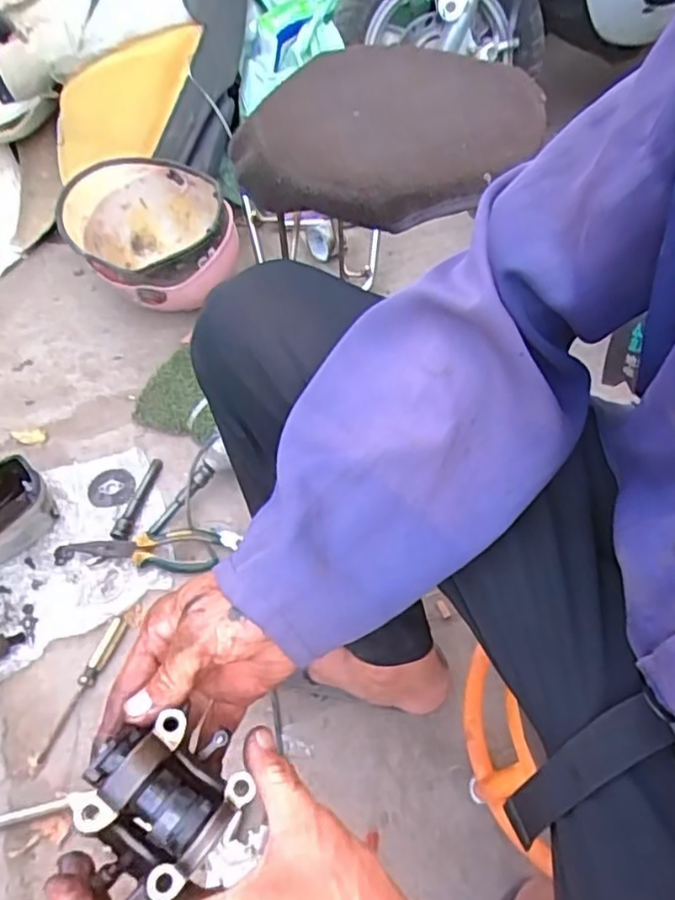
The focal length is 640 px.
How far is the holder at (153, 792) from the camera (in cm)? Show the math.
Edge pixels: (84, 835), (244, 771)
Physical span across the line of sight: about 8.8 cm
Span in the image = sqrt((244 - 84)^2 + (835 - 771)^2) = 172 px
Distance from the camera = focal length * physical span / span in the image = 640 * 8.8 / 172 = 32.7 cm
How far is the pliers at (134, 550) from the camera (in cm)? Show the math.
Edge pixels: (55, 549), (235, 548)
Physical span across the line of sight: about 23.6 cm
Span in the image = sqrt((235 - 55)^2 + (549 - 548)^2) = 180 px
Distance from the camera = focal length * physical span / span in the image = 640 * 23.6 / 180 = 83.9 cm
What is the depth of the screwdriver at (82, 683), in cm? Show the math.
Edge pixels: (125, 614), (35, 772)
Physical span across the line of sight: about 21.1 cm
Span in the image = sqrt((125 - 35)^2 + (772 - 614)^2) = 182 px
Distance from the camera = focal length * physical span / span in the image = 640 * 21.1 / 182 = 74.2 cm
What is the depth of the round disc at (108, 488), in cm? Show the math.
Edge pixels: (88, 488), (135, 488)
Physical span across the line of sight: about 6.7 cm
Span in the image = 135 - 88 = 47 px
Distance from the camera = focal length * physical span / span in the image = 640 * 6.7 / 47 = 91.2 cm
